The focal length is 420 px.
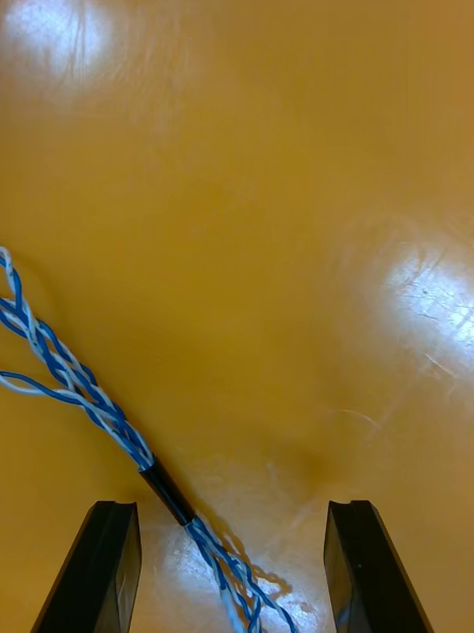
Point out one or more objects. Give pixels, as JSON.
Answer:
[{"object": "cable", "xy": [62, 379]}]

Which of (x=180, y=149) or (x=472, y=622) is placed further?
(x=472, y=622)

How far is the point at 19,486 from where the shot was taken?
0.360 ft

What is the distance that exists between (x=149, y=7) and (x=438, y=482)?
0.444 feet

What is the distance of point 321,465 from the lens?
0.370ft

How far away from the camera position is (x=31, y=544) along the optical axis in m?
0.114

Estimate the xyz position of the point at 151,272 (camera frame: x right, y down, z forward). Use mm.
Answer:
(-20, -10, 98)

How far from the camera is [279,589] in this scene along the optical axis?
0.401ft

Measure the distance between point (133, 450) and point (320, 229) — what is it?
2.76 inches

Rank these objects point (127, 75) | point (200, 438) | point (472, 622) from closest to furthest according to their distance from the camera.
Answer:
point (127, 75), point (200, 438), point (472, 622)

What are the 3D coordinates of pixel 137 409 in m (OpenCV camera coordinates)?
(-0.025, 0.023, 0.106)

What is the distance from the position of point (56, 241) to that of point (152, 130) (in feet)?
0.108

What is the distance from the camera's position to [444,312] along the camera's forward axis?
104 millimetres

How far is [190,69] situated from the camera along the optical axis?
8.7 cm

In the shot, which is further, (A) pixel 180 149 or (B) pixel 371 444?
(B) pixel 371 444

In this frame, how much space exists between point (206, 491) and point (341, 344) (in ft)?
0.174

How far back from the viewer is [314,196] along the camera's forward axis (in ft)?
0.313

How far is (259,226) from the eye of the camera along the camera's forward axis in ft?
0.316
